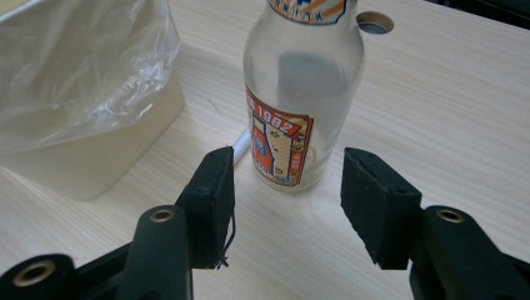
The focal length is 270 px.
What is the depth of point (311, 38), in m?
0.114
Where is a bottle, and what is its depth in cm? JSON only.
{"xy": [304, 49], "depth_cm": 11.7}
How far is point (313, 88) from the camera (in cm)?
12.6
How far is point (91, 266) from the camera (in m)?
0.060
